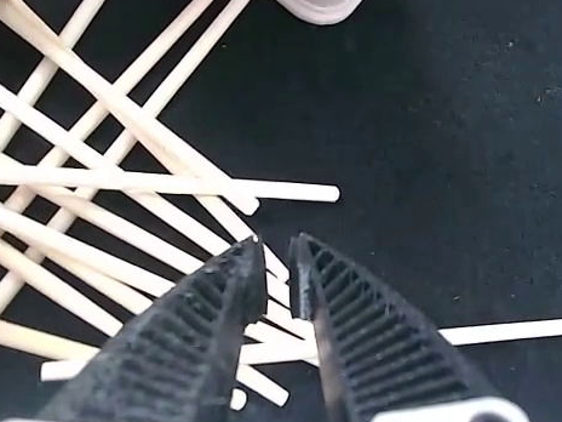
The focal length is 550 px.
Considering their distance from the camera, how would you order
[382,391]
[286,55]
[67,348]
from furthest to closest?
[286,55] > [67,348] > [382,391]

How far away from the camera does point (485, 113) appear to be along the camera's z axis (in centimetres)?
23.0

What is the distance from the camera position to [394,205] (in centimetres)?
20.7

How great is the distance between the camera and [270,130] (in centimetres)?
20.5

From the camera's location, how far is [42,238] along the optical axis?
6.83 inches

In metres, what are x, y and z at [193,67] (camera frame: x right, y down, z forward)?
(-0.033, -0.053, 0.203)

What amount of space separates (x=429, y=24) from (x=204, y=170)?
12.4cm

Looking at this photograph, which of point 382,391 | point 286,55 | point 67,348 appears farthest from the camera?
point 286,55

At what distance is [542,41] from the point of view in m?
0.250

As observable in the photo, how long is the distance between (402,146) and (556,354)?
9.7 centimetres

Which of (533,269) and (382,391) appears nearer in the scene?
(382,391)

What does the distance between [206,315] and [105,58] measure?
127 mm

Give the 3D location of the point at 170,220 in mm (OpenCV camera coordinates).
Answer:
(-37, 3, 184)

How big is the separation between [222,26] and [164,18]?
0.022 metres

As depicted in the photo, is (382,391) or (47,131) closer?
(382,391)

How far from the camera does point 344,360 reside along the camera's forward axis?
3.76 inches

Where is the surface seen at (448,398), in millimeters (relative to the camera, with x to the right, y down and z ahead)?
(26, 29, 86)

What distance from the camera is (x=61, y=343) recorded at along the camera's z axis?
0.170m

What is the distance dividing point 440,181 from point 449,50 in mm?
63

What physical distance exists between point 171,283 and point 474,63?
16.0 centimetres

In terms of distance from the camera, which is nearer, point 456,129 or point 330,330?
point 330,330

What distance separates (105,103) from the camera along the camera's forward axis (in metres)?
0.189

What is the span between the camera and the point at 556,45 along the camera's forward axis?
0.251 metres
